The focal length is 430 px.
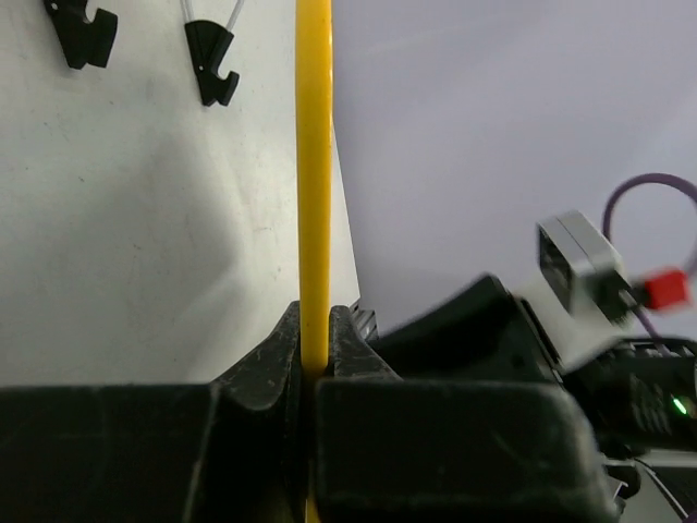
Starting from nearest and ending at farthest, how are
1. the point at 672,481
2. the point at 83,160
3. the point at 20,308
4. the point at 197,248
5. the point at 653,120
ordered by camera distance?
the point at 20,308 < the point at 83,160 < the point at 197,248 < the point at 653,120 < the point at 672,481

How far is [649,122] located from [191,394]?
0.881 meters

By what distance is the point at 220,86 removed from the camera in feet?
1.244

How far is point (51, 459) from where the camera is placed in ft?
0.102

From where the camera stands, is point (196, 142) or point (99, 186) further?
point (196, 142)

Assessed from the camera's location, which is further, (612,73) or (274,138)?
(612,73)

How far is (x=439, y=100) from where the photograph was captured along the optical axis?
2.566 feet

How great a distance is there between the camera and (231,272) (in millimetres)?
403

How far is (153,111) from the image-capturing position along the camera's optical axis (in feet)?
1.059

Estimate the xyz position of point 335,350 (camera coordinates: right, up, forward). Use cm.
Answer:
(-0.1, -2.0, 9.9)

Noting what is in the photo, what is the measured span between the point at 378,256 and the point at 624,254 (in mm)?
436

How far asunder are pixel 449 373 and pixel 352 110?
0.684 meters

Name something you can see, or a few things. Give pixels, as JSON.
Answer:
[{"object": "green light", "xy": [681, 405]}]

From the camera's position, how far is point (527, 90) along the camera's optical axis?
0.744m

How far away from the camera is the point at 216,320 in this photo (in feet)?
1.215

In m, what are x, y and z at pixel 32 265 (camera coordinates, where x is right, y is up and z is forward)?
(-0.160, 0.000, 0.219)

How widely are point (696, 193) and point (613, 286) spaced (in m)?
0.675

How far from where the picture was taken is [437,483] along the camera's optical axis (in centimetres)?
3.0
